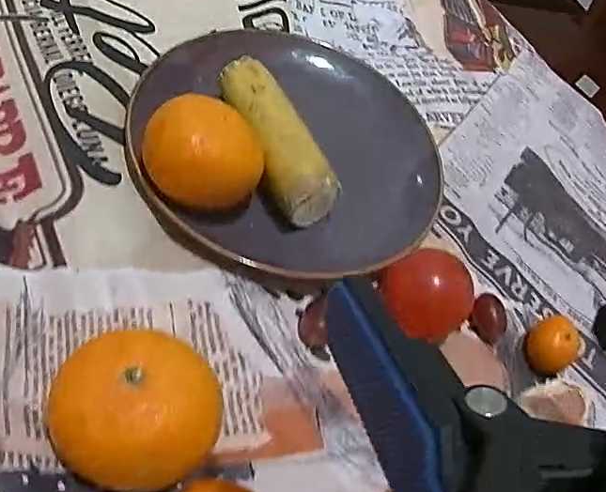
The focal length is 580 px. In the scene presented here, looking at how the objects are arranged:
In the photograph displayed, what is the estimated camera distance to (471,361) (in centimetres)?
30.8

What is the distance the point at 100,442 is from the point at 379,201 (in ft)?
0.711

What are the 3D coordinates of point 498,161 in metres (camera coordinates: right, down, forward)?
(0.150, -0.057, 0.417)

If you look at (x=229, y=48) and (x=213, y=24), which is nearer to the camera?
(x=229, y=48)

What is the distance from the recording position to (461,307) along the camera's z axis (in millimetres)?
285

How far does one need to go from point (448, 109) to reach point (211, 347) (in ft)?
0.891

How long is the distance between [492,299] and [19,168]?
27.4 centimetres

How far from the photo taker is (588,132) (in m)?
0.489

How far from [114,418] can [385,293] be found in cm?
15.0

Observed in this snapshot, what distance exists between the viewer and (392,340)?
0.327 feet

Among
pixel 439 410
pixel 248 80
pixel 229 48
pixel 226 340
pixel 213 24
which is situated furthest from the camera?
pixel 213 24

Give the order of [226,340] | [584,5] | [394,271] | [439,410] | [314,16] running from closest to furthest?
[439,410], [226,340], [394,271], [314,16], [584,5]

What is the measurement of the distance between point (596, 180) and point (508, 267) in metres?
0.163

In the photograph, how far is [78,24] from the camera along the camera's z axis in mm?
359

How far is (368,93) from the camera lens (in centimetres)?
38.7

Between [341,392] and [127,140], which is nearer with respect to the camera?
[341,392]

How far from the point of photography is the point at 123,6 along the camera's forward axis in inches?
15.49

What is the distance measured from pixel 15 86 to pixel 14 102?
0.017 metres

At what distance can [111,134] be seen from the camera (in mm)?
310

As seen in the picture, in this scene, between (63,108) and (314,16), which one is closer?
(63,108)

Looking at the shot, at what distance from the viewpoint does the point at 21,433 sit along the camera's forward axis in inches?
8.05

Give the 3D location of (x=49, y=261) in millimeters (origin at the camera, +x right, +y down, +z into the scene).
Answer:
(-120, 10, 259)

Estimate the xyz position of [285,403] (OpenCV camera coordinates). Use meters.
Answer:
(-0.005, 0.071, 0.257)
